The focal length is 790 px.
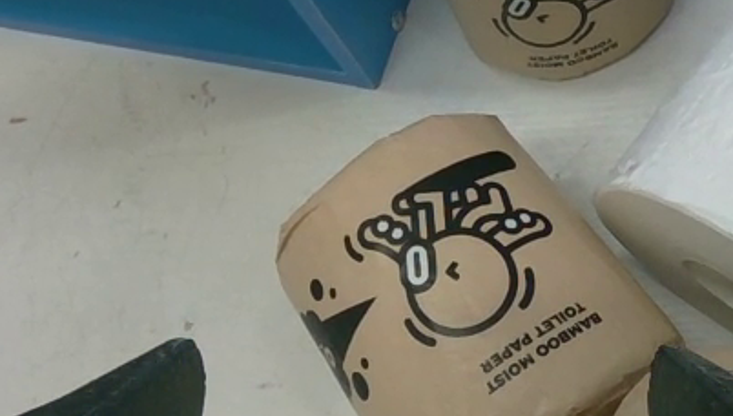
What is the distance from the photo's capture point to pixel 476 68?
0.38 metres

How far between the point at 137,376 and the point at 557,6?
0.24 metres

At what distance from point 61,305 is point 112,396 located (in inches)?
13.33

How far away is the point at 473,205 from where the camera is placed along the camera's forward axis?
0.25 metres

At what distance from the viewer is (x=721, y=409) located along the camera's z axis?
0.11 meters

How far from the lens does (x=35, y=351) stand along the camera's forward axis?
423mm

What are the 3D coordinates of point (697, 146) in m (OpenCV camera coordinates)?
(0.097, -0.018, 0.225)

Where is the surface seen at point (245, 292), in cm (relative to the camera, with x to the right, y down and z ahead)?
(-5.7, 4.1, 38.8)

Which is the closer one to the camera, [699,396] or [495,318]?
[699,396]

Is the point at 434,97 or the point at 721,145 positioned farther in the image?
the point at 434,97

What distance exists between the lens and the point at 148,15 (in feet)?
1.52

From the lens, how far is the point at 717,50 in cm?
24.5

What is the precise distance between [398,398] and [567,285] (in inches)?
2.49

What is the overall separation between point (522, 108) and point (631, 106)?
0.163 ft

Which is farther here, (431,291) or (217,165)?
(217,165)

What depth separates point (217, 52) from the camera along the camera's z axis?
43.4 cm

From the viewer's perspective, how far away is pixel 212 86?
0.44 metres

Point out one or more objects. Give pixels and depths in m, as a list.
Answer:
- tan roll [476,318]: 0.236 m
